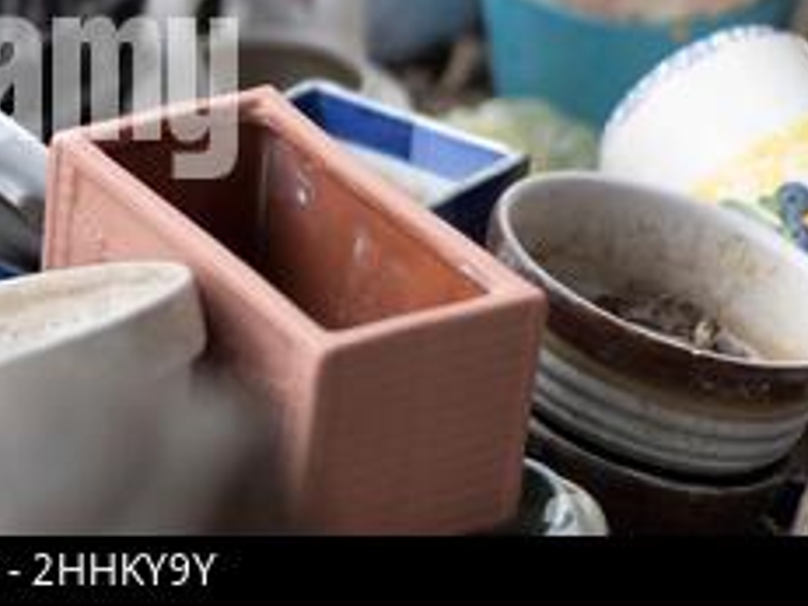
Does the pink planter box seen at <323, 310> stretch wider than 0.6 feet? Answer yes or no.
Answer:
No.
